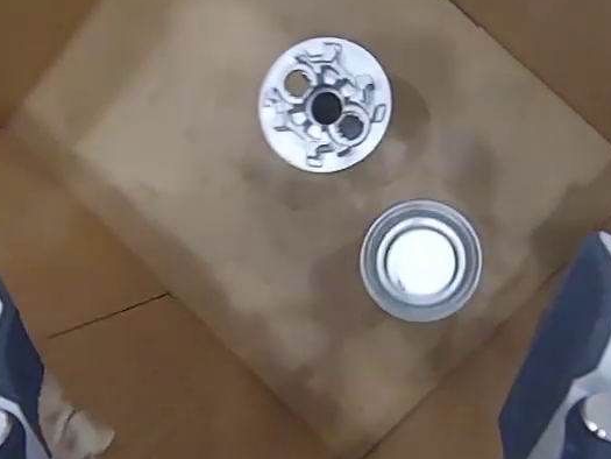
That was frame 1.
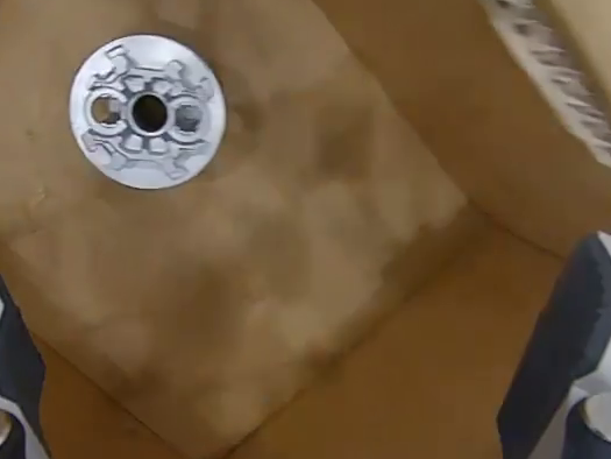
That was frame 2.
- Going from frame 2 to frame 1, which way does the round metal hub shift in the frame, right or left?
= right
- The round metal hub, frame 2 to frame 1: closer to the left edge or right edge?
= right edge
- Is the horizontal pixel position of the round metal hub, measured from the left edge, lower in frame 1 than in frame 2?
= no
